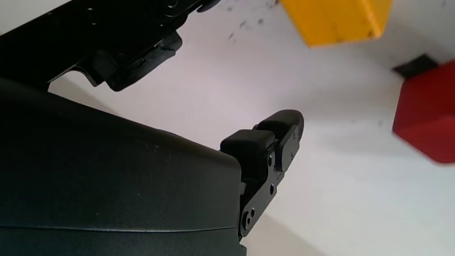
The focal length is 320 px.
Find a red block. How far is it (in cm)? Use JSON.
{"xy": [429, 119], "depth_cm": 19.7}
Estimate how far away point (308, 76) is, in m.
0.295
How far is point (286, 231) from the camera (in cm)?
77.8
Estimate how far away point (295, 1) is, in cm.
17.5
